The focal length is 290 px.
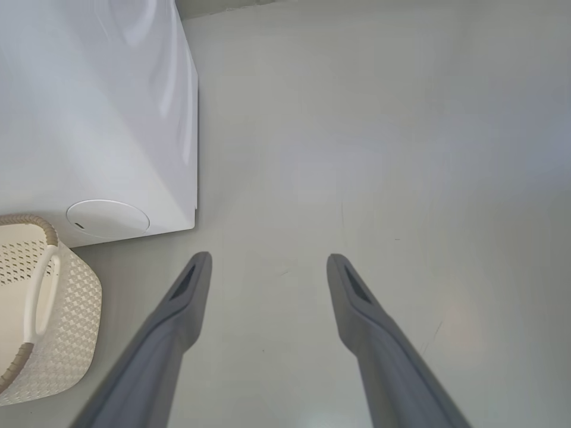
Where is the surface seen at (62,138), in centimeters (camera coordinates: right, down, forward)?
(-21.6, -7.4, 26.2)

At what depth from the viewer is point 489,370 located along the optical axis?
1.083ft

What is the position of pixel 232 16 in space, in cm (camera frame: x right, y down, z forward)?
(-14.8, -56.3, 81.0)

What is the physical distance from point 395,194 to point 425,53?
386 mm

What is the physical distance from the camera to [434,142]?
0.511 m

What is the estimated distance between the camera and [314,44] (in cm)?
69.9

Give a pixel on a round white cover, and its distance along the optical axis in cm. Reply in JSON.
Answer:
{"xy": [109, 219], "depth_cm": 38.9}

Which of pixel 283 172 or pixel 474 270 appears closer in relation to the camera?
pixel 474 270

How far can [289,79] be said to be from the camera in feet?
2.079

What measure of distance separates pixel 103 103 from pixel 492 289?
476 millimetres

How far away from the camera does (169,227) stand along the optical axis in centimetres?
43.4

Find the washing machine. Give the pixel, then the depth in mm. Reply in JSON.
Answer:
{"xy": [57, 119], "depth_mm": 243}

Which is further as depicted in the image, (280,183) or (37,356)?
(280,183)

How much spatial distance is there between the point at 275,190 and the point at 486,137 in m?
0.363

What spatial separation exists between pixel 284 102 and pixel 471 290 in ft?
1.499

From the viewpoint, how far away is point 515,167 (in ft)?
1.541

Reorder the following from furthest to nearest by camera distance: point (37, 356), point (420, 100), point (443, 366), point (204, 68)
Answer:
1. point (204, 68)
2. point (420, 100)
3. point (443, 366)
4. point (37, 356)

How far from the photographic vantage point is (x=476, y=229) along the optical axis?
0.421 m

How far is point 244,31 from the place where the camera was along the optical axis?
2.504 ft
